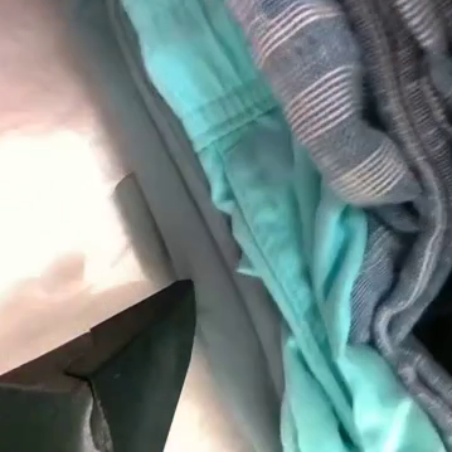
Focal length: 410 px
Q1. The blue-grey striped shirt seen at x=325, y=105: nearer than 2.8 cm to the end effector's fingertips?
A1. Nope.

